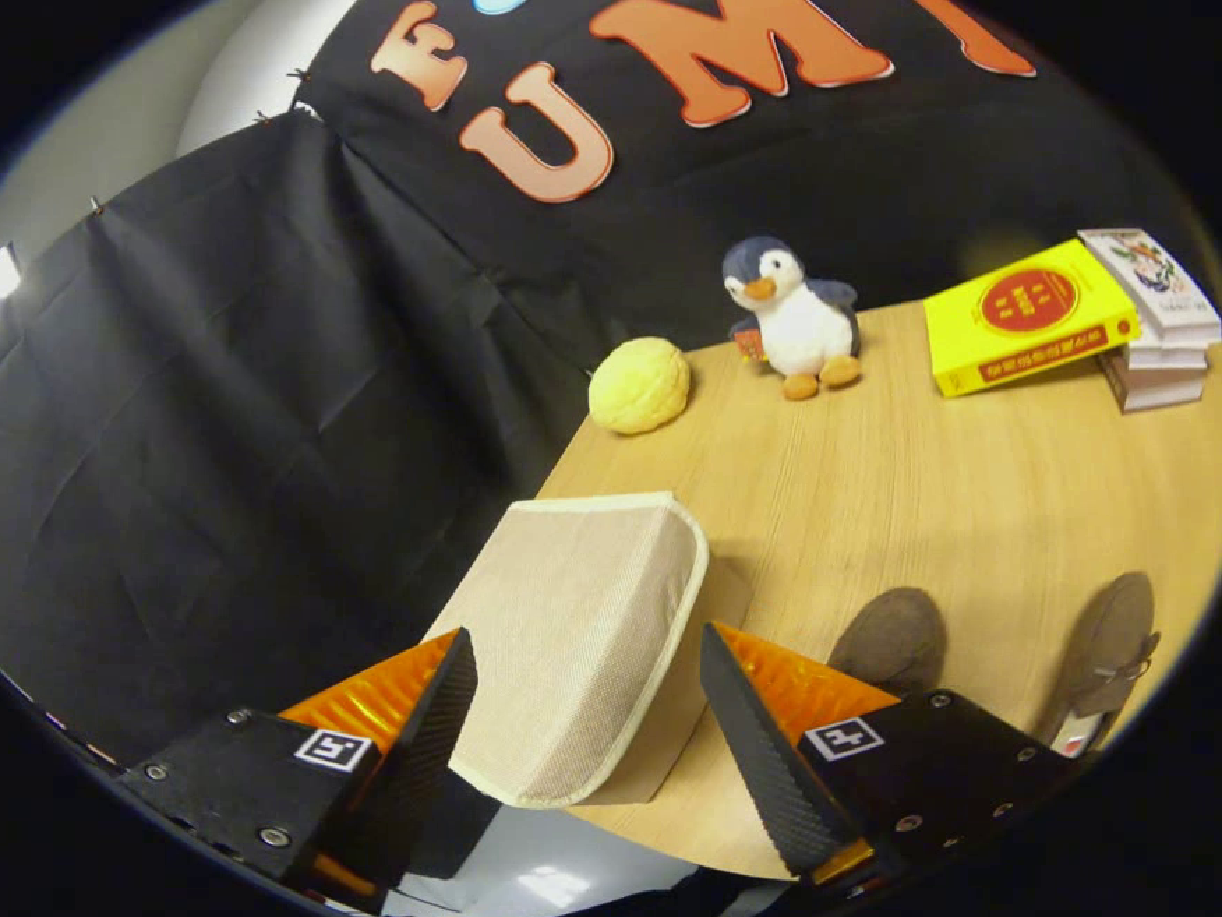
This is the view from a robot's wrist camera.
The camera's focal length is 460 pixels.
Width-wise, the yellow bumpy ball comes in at sixteen centimetres.
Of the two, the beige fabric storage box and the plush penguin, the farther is the plush penguin.
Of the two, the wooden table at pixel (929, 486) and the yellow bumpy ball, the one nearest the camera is the wooden table.
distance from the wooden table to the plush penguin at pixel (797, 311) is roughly thirty centimetres
